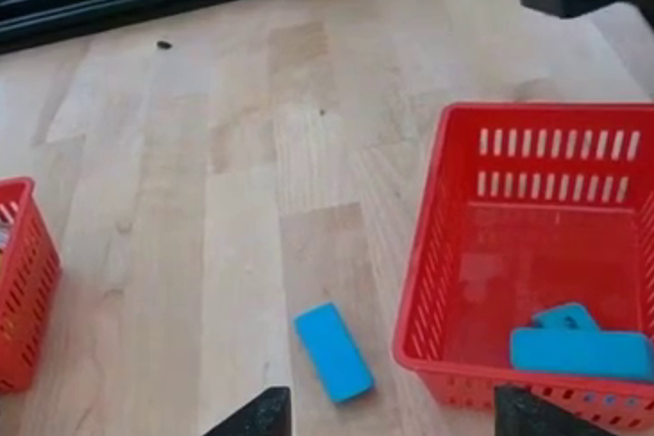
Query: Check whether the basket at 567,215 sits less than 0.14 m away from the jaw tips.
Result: No
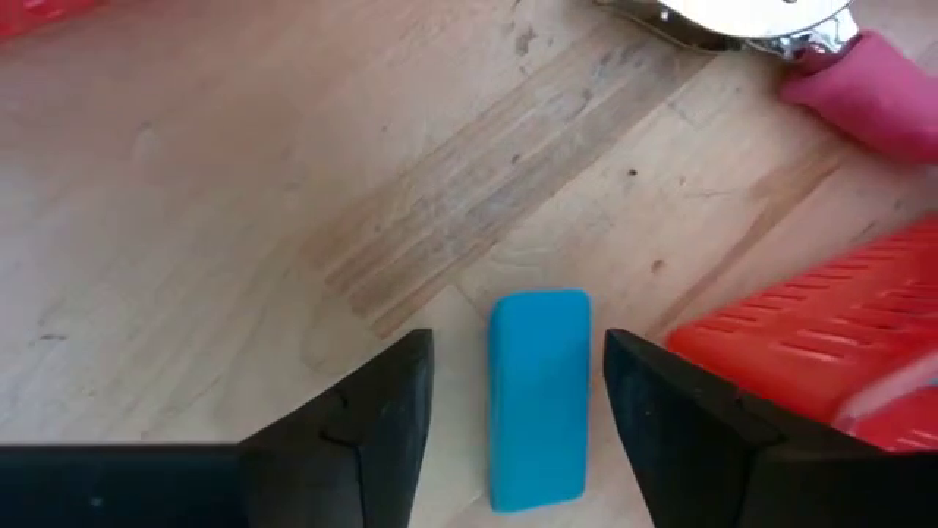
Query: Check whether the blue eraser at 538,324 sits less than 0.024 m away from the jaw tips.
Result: Yes
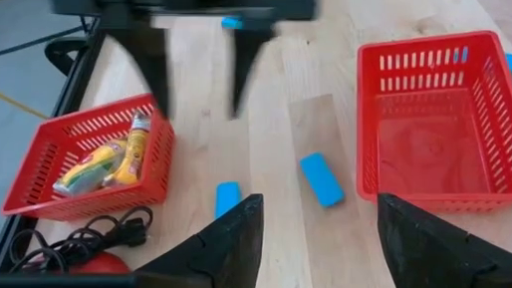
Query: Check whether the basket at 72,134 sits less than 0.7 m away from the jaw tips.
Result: Yes
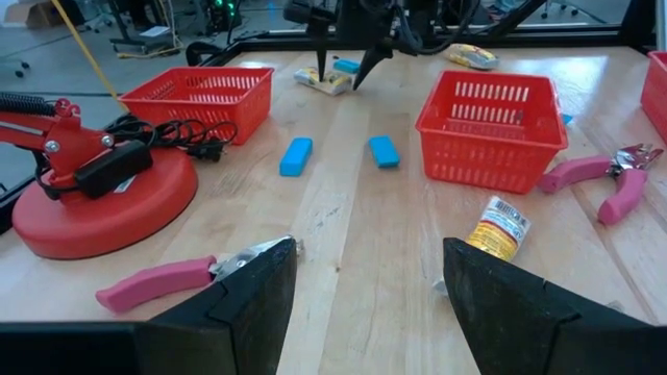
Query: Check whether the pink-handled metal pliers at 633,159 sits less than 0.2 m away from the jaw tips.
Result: No
